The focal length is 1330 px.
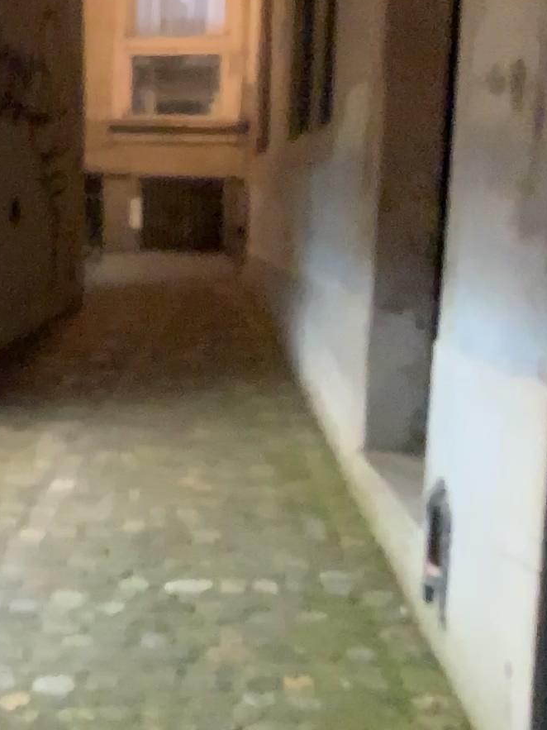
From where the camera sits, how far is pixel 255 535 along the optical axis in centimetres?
397

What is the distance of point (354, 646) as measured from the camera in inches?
126

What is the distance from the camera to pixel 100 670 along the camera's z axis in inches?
118

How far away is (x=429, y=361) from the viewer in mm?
4199

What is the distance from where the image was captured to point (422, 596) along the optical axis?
3.40m

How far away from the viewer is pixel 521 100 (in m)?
2.63
